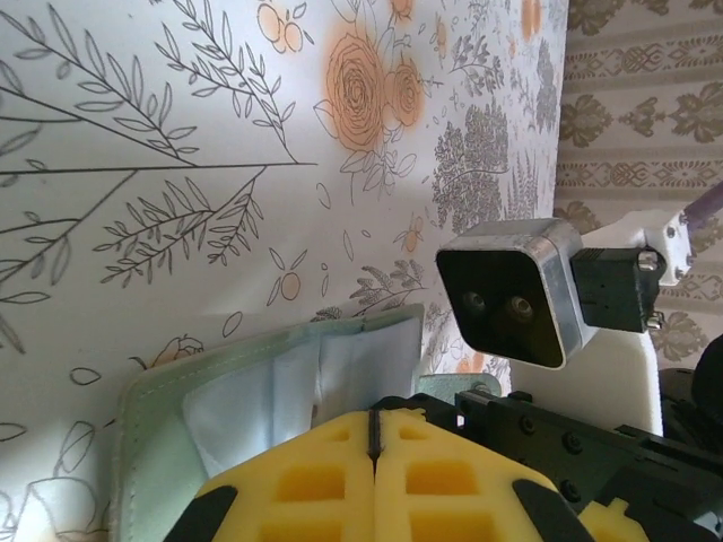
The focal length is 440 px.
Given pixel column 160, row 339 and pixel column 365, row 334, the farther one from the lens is pixel column 365, row 334.
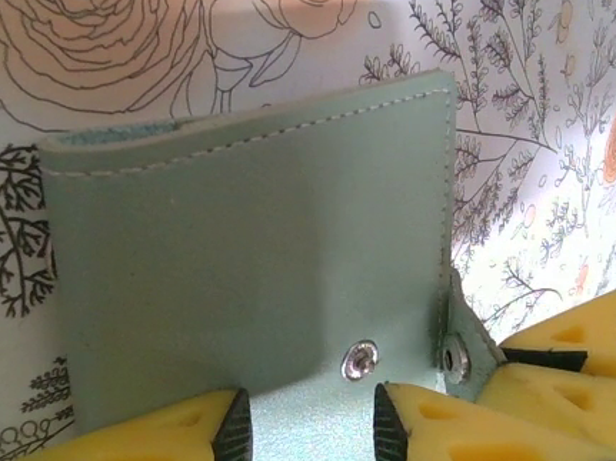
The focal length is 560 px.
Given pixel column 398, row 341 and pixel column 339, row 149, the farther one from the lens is pixel column 398, row 341.
